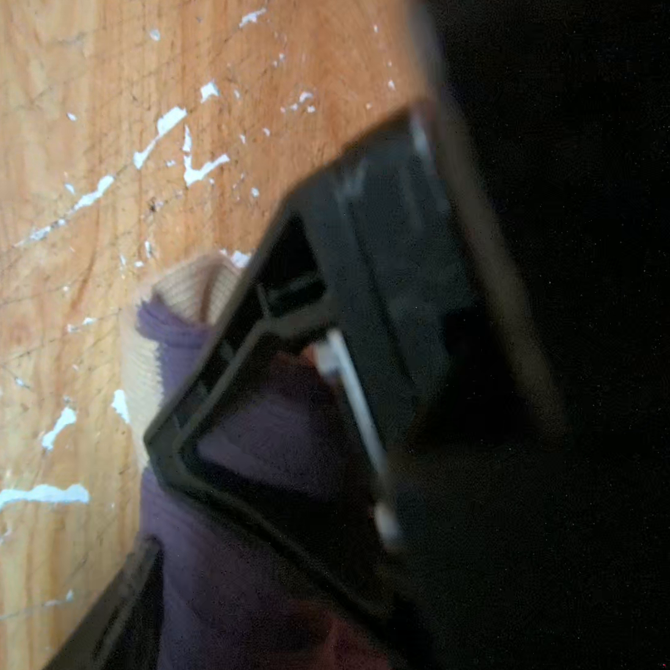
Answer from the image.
**How big a vertical shift, in the tool frame, aims the gripper at the purple ribbed fabric sock?**
Down by 0.011 meters.

**side-to-side offset of the purple ribbed fabric sock from fingertips**
Left by 0.005 meters.

**How far is the purple ribbed fabric sock from me, looking through this camera?
(a) 0.042 meters
(b) 0.086 meters**
(b)

